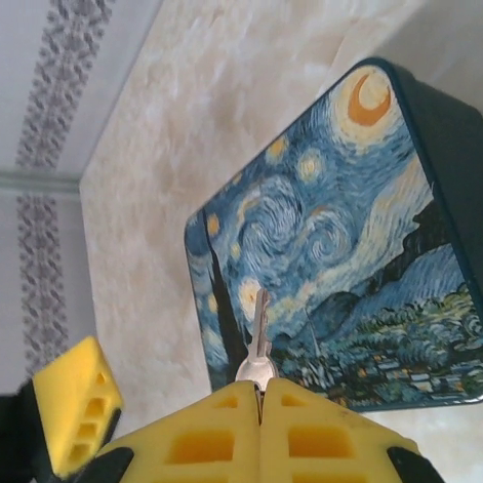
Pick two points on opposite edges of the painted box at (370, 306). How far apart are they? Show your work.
True size ~ 12.7 cm
Edges: (292, 124), (413, 406)
Size in pixels = sqrt((413 - 292)**2 + (406 - 124)**2) = 307 px
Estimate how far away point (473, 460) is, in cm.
19.5
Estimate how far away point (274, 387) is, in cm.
8.6
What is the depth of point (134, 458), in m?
0.062
